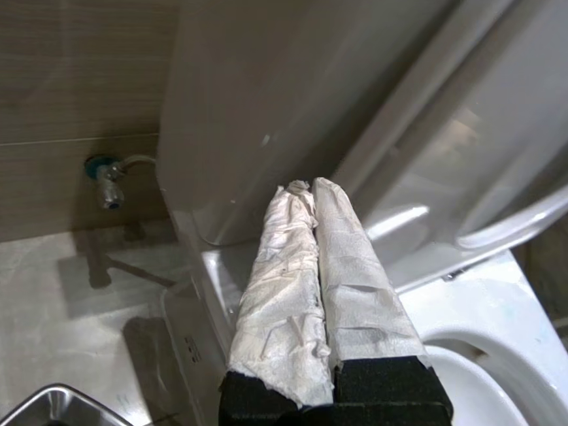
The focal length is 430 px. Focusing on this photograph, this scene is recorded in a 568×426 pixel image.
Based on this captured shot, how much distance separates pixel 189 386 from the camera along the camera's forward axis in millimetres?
708

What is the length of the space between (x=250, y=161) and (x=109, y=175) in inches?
15.91

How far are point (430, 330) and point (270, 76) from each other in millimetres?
313

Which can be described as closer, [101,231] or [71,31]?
[71,31]

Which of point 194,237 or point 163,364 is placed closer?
point 194,237

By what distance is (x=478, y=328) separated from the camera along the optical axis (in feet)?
1.489

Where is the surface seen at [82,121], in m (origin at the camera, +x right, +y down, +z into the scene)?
(-0.260, -0.118, 0.536)

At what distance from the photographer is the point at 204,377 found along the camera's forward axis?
65.8cm

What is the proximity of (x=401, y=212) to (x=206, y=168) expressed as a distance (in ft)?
0.528

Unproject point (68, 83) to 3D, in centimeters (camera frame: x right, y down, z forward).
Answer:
(-24.8, -14.8, 47.7)

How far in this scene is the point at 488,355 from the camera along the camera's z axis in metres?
0.473

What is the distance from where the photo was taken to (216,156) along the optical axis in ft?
1.053

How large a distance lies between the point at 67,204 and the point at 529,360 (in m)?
0.681

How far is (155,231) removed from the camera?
0.832m

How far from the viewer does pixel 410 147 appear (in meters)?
0.221

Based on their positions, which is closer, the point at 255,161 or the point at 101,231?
the point at 255,161

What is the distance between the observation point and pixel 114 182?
61.3 cm

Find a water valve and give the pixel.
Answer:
(110,180)
